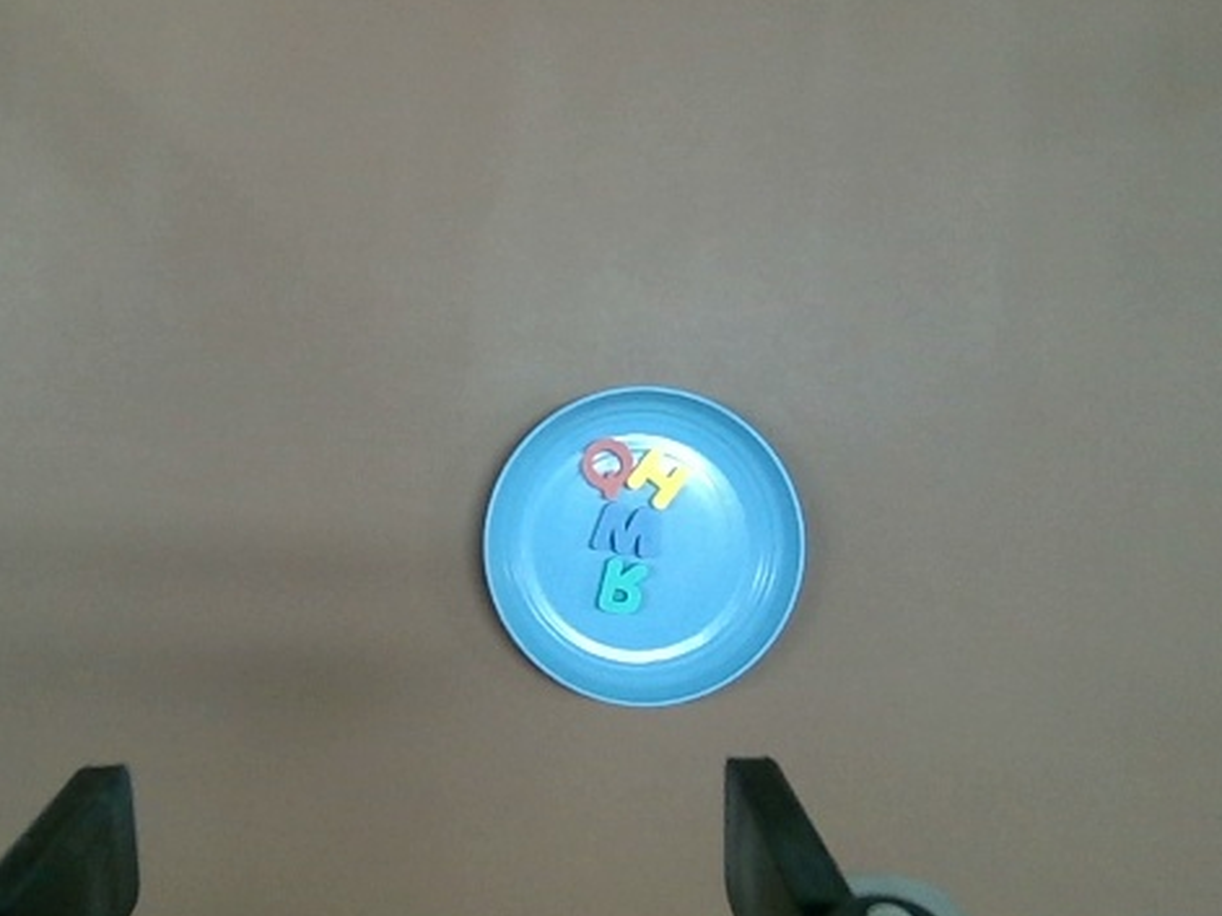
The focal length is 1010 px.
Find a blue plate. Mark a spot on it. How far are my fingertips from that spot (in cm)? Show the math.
Where the fingertips would meet: at (432, 774), depth ~ 16.4 cm
Blue plate: at (644, 522), depth ~ 63.5 cm
Forward = object depth - fingertip depth = 63.5 - 16.4 = 47.1 cm
Right of the fingertips ~ 10.3 cm
Down from the fingertips ~ 1.2 cm
Straight-line distance = sqrt(forward**2 + right**2 + down**2) = sqrt(47.1**2 + 10.3**2 + 1.2**2) = 48.2 cm
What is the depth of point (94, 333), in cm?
64.8
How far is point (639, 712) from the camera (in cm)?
63.8
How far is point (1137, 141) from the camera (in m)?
0.639
